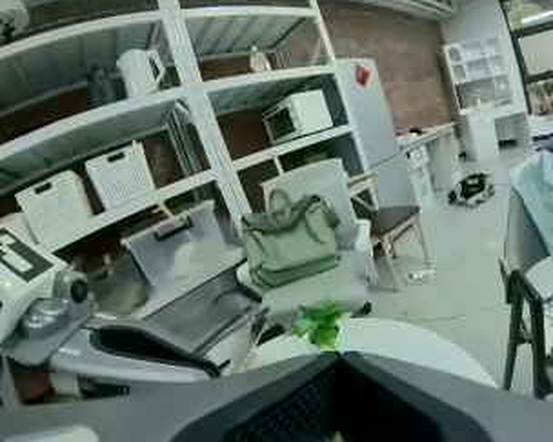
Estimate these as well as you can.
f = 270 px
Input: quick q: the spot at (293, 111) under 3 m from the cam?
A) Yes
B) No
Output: A
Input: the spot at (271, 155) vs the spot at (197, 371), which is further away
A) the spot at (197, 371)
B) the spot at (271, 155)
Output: B
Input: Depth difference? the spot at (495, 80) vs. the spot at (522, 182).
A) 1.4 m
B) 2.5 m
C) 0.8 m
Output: B
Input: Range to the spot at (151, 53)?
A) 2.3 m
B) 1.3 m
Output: B
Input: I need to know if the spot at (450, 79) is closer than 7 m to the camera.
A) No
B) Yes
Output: B
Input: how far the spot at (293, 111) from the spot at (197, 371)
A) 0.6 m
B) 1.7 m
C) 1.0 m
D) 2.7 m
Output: B
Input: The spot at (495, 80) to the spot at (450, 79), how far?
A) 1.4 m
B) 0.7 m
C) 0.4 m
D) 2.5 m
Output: B
